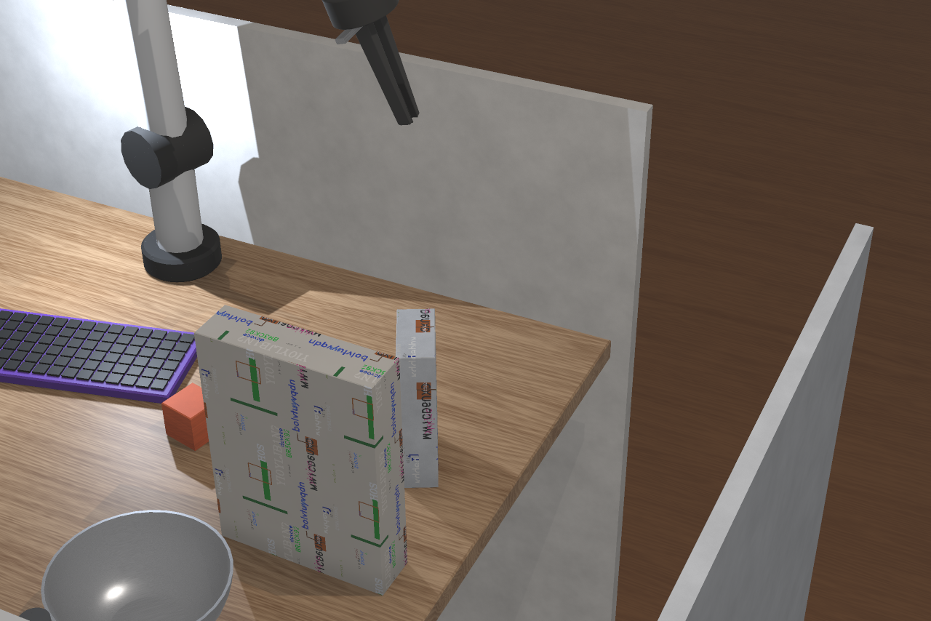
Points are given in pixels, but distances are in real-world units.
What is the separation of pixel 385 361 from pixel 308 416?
9.7 centimetres

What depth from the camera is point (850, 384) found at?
299.9cm

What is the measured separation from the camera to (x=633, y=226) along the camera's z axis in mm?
1838

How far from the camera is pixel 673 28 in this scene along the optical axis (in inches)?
172.06

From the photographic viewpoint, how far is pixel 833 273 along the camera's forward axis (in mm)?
1577

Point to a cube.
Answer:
[186, 417]

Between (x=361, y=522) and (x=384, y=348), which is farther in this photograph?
(x=384, y=348)

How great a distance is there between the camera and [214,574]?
4.946 feet

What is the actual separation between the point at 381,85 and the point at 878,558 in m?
1.476

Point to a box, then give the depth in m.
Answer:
[418,395], 1.585 m

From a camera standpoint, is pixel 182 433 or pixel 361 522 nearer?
pixel 361 522

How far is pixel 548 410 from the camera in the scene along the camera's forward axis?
5.808 feet

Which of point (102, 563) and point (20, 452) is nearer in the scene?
point (102, 563)

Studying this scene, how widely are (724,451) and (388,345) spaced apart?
1.143 m

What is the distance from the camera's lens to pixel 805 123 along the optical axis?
389.0cm

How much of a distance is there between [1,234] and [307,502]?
2.708ft

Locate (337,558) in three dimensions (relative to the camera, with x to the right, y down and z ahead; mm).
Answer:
(-130, 253, 1529)

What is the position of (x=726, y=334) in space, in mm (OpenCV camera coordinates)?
(548, 50, 3140)

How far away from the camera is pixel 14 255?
6.731 ft
